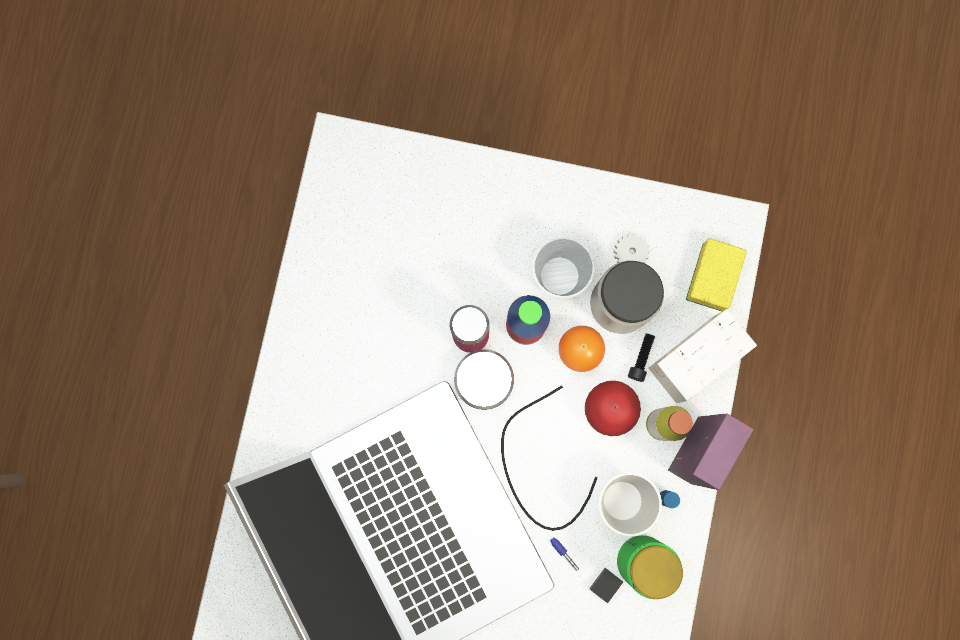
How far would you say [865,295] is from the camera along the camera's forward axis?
2.308 metres

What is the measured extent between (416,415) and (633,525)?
1.115 ft

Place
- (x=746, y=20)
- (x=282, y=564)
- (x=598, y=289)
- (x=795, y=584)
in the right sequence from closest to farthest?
(x=282, y=564)
(x=598, y=289)
(x=795, y=584)
(x=746, y=20)

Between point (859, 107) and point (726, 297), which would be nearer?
point (726, 297)

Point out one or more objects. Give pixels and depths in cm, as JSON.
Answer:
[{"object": "box", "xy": [711, 450], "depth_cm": 129.0}, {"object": "bottle", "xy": [527, 319], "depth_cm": 134.1}]

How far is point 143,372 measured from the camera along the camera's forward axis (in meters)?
2.298

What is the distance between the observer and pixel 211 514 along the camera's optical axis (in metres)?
2.260

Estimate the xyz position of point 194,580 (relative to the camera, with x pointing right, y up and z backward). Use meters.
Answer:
(-0.624, -0.569, -2.244)

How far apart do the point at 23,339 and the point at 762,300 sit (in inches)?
65.51

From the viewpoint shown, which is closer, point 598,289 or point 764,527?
point 598,289

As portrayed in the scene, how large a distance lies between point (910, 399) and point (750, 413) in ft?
1.172

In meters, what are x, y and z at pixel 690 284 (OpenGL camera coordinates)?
(0.306, 0.052, -1.493)

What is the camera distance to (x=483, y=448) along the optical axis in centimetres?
147.2

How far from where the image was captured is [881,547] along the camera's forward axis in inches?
88.31

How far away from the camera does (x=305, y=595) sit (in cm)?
129.0

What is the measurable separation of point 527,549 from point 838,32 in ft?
5.128

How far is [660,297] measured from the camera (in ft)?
4.484

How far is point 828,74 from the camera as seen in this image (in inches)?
93.26
